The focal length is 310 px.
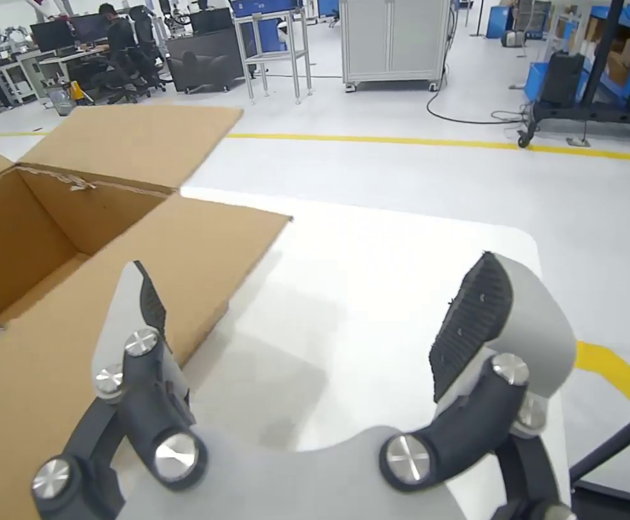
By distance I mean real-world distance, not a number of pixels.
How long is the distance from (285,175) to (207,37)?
110.86 inches

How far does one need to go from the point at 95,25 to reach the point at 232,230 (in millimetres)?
5462

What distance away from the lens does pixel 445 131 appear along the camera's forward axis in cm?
221.0

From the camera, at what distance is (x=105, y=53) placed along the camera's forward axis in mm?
3726

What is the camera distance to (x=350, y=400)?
275mm

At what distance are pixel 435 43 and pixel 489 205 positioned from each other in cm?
203.3

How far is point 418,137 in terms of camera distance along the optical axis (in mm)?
2177

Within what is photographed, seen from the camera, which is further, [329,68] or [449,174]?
[329,68]

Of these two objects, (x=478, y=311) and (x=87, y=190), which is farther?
(x=87, y=190)

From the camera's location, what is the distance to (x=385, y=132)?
7.609 ft

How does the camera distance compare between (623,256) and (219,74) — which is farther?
(219,74)

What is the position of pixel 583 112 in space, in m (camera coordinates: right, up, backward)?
(1.694, 0.923, -1.815)

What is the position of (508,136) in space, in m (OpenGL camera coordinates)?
(1.323, 0.843, -2.045)

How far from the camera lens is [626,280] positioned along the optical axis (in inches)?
42.44

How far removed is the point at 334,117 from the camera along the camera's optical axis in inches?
105.20

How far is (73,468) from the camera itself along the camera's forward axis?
2.48 inches

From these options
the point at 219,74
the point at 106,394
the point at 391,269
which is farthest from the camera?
the point at 219,74

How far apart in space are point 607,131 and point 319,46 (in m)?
4.258

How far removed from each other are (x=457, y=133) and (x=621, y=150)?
3.262 feet

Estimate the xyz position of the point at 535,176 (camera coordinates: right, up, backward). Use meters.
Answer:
(1.215, 0.459, -1.653)

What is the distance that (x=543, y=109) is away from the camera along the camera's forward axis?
184.3 centimetres

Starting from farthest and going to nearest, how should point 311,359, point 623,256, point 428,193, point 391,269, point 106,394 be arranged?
point 428,193 > point 623,256 > point 391,269 > point 311,359 > point 106,394

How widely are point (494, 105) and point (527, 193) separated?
1395 mm
